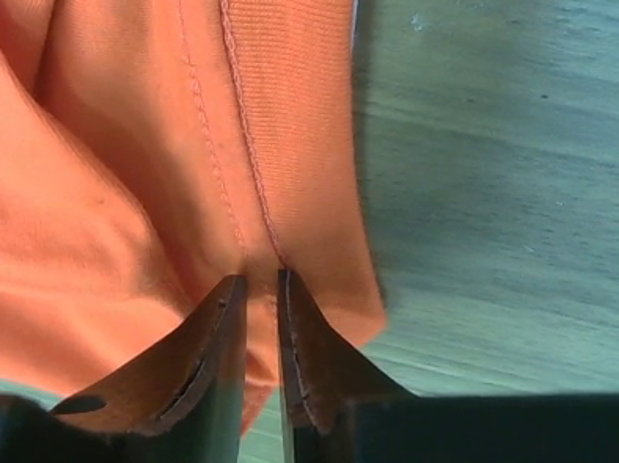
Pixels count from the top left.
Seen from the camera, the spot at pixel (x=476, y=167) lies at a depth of 11.6 cm.
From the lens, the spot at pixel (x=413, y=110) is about 10.9 cm away.
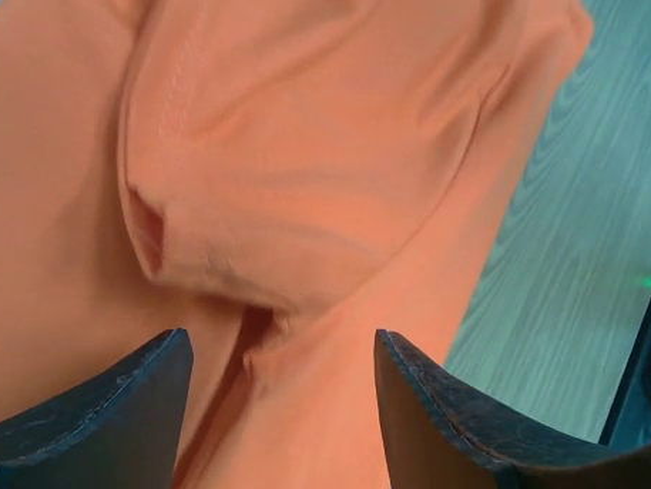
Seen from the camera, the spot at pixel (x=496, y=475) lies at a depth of 5.7 cm.
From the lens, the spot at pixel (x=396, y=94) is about 23.3 cm away.
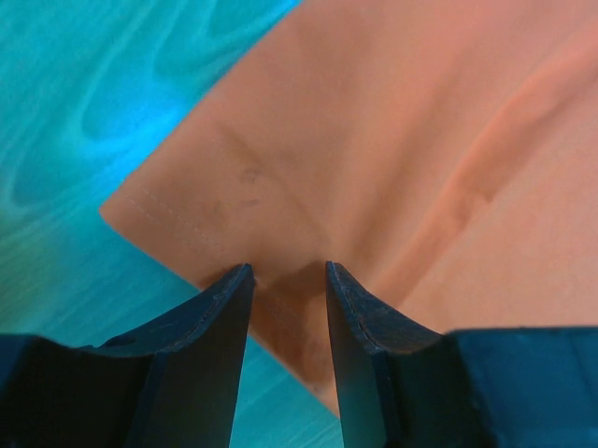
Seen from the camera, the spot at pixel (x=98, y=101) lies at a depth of 12.6 cm.
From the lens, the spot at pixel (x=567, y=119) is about 15.8 cm away.
